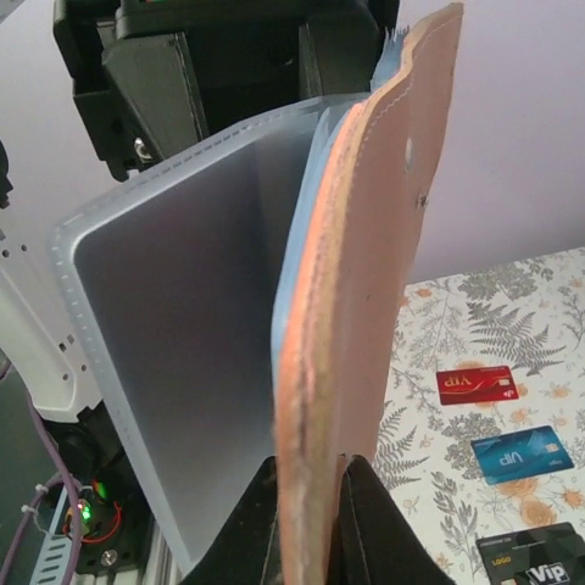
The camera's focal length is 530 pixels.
Pulling the blue card seen at 523,453 to centre it in the picture: is the trailing edge its right or left side? Answer: right
Is a small leftward camera yaw a good way to centre the red card seen at 483,384? Answer: no
